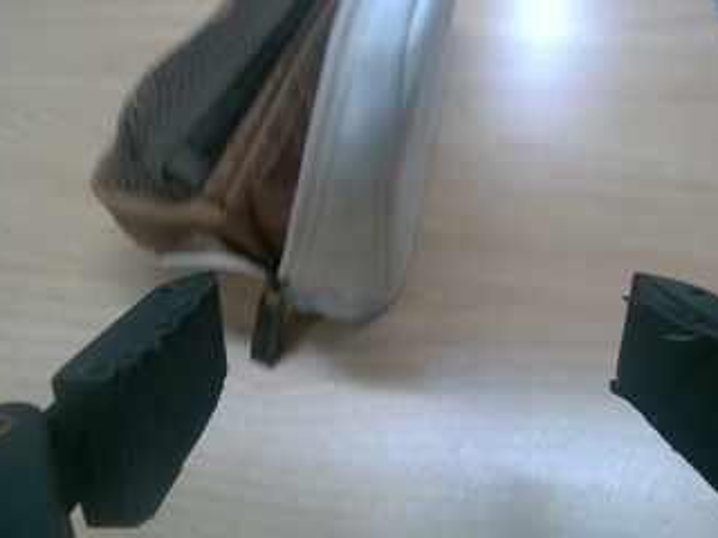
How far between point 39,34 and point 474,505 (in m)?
0.39

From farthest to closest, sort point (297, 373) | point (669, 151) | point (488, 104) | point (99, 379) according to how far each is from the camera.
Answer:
point (488, 104) > point (669, 151) > point (297, 373) > point (99, 379)

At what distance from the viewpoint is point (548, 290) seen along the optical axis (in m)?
0.18

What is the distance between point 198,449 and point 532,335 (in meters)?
0.12

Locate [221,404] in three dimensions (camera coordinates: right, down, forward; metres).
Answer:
(-0.046, 0.046, 0.165)

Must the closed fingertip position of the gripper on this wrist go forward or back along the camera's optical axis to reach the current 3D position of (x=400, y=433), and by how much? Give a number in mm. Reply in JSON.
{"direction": "forward", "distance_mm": 41}

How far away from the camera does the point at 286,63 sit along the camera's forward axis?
0.551 ft

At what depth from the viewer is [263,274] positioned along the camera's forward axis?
161 millimetres

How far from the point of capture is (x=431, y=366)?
16.4 centimetres

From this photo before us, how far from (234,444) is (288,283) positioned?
5.4cm

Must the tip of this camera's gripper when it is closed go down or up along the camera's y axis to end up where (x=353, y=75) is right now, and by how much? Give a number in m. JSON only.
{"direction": "up", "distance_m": 0.053}

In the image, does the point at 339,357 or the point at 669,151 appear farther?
the point at 669,151

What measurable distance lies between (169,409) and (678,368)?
8.0 cm

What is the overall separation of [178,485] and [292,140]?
0.11 metres

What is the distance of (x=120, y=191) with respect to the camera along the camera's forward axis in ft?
0.53

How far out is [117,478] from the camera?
0.07 m

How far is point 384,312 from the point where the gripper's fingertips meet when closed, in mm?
68

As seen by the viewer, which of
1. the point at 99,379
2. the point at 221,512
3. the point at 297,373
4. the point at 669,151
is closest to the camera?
the point at 99,379

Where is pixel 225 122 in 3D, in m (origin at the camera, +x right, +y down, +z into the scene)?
(-0.042, -0.047, 0.156)

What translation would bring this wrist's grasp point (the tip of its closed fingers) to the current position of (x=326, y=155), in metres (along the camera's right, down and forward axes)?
(-0.022, -0.035, 0.013)

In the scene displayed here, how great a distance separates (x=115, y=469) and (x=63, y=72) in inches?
12.49

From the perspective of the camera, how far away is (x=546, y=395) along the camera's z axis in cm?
15.3

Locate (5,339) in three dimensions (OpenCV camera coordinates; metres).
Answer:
(-0.135, 0.027, 0.191)

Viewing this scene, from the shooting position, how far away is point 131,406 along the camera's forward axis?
6.6 cm

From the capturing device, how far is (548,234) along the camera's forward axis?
191 mm

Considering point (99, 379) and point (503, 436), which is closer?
point (99, 379)

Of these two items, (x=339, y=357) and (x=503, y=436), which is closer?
(x=503, y=436)
